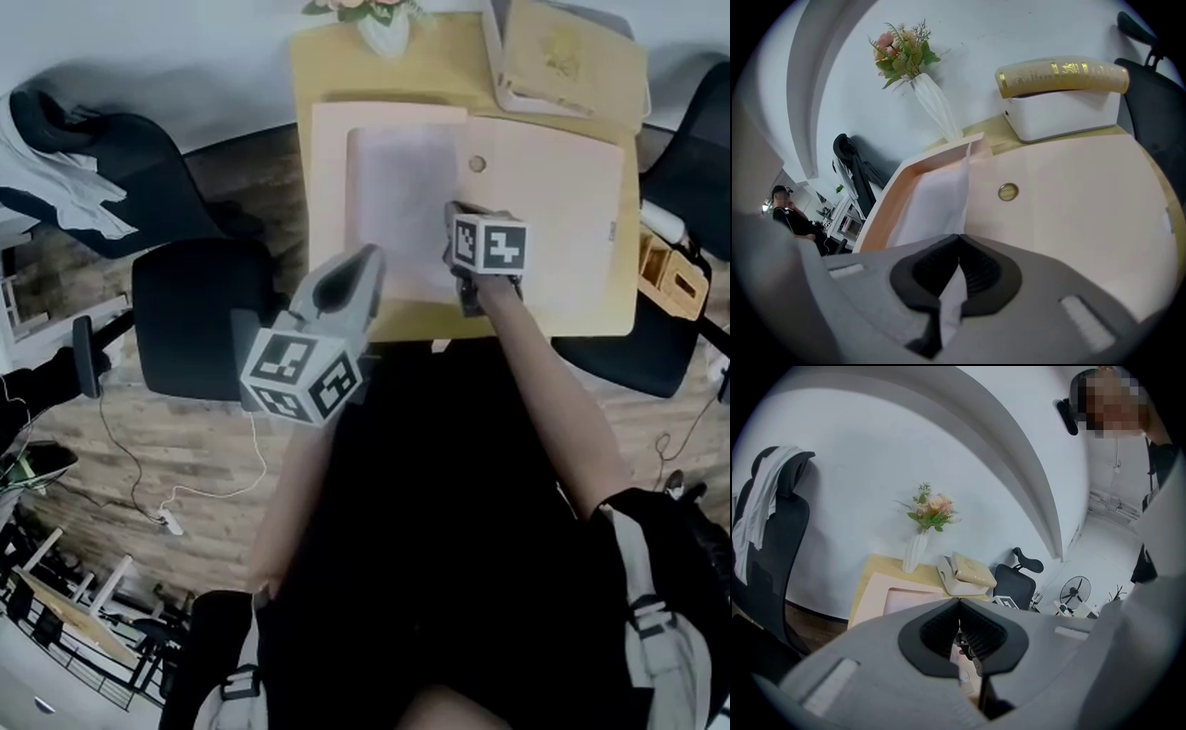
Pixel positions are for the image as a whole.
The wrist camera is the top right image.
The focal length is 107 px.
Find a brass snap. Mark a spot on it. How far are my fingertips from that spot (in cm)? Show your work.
Where the fingertips would meet: pixel (952, 232), depth: about 10.7 cm
Brass snap: pixel (1008, 190), depth: about 14.8 cm
Forward = object depth - fingertip depth = 14.8 - 10.7 = 4.1 cm
Right of the fingertips: about 7.9 cm
Down from the fingertips: about -4.1 cm
Total distance = sqrt(forward^2 + right^2 + down^2) = sqrt(4.1^2 + 7.9^2 + (-4.1)^2) = 9.8 cm
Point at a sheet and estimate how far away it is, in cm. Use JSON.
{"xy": [933, 201], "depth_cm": 20.0}
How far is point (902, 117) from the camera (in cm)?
36.8
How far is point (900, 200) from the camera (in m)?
0.219
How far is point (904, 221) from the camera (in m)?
0.201
